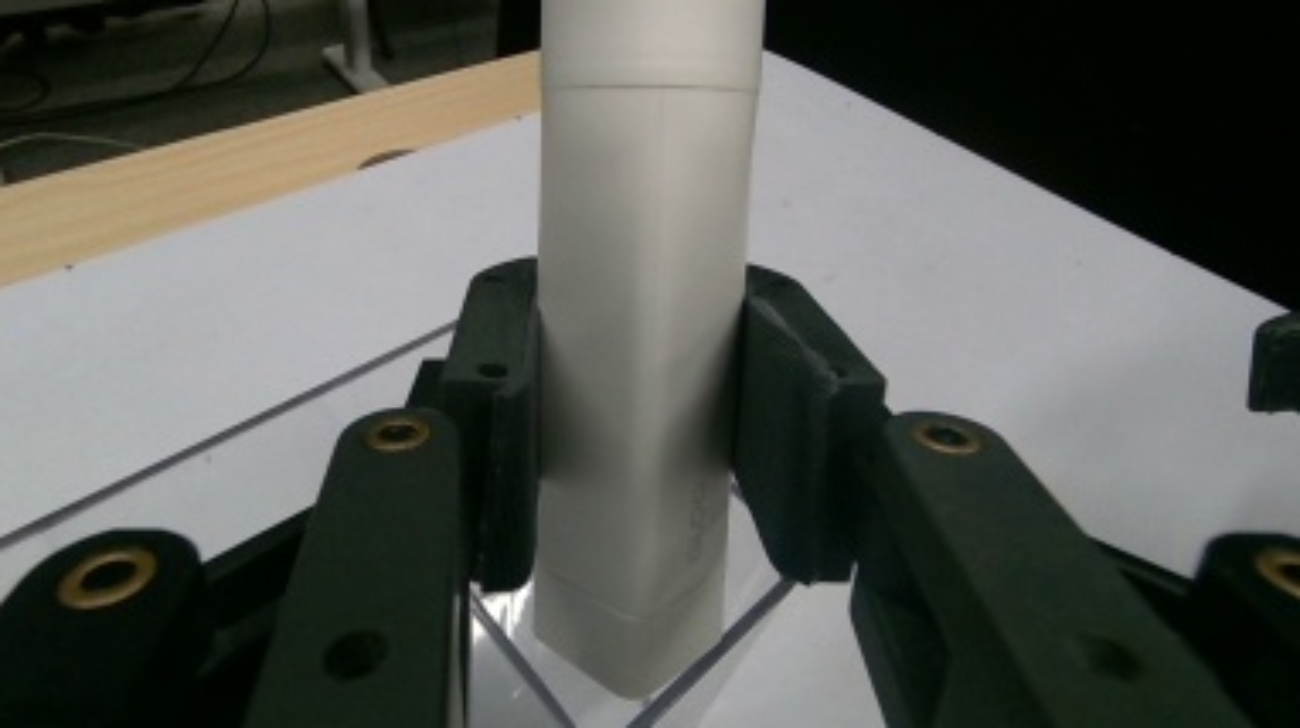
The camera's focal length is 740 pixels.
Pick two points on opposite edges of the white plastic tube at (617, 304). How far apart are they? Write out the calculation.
Real size ~ 2.5 cm
Endpoints: (539, 304), (736, 304)
Size in pixels = 736 - 539 = 197 px
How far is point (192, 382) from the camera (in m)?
0.229
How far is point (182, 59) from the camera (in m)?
1.623
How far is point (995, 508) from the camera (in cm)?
6.0
